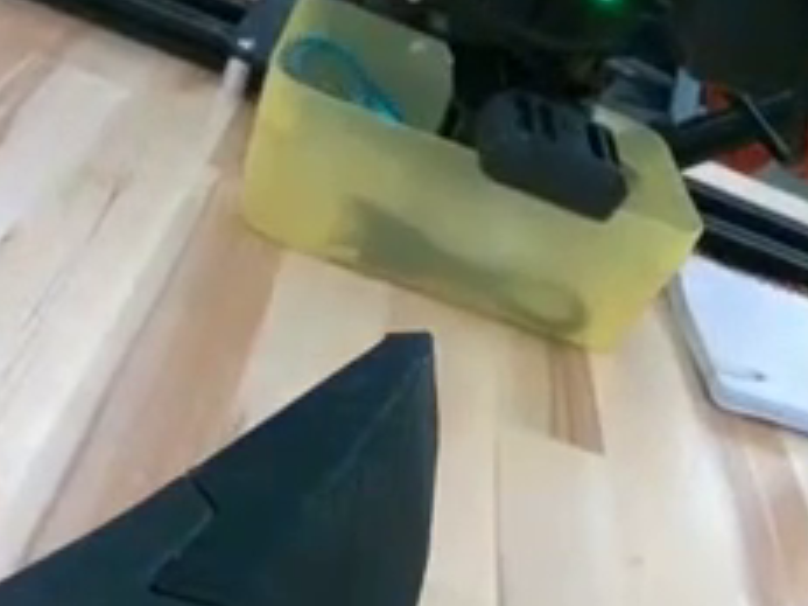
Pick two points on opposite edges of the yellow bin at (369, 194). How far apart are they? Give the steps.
Real size ≈ 17.6 cm
Edge pixels: (260, 100), (673, 272)
Apparent size = √((673 - 260)² + (272 - 100)²) = 447 px
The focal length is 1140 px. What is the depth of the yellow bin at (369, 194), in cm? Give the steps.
Depth = focal length × real size / apparent size = 1140 × 17.6 / 447 = 44.9 cm
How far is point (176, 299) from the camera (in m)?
0.378
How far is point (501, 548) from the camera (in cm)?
34.0
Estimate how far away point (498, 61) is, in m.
0.436
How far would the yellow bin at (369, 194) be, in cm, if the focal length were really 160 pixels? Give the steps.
Depth = focal length × real size / apparent size = 160 × 17.6 / 447 = 6.3 cm
